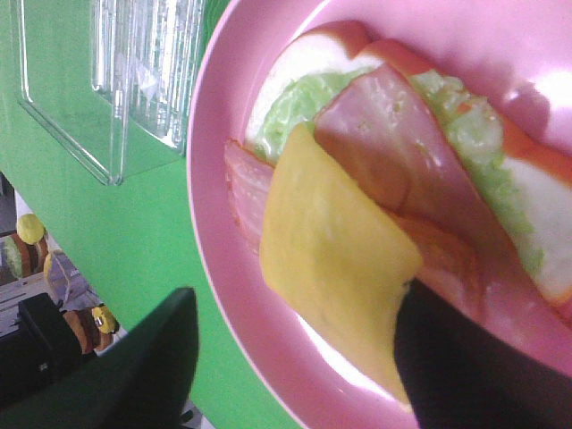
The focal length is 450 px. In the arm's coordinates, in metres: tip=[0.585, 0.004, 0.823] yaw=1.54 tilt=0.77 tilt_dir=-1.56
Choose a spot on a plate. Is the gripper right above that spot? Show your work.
Plate: at (507, 48)
Spot straight below the gripper: (342, 277)
Offset right in the picture ≈ 0.018 m
Offset up in the picture ≈ 0.066 m
Picture right, in the arm's axes = (cos(yaw), sin(yaw)) = (cos(1.54), sin(1.54)) = (0.031, 1.000)
Picture up, in the arm's axes = (-sin(yaw), cos(yaw)) = (-1.000, 0.031)
Move = offset right × picture right + offset up × picture up = 0.018 × (0.031, 1.000) + 0.066 × (-1.000, 0.031) = (-0.065, 0.020) m
Goal = tip + move = (0.585, 0.004) + (-0.065, 0.020) = (0.520, 0.024) m
Distance to move = √((-0.065)² + 0.020²) = 0.068 m
Lined up (within 0.02 m)? 0.068 ≥ 0.02, so no
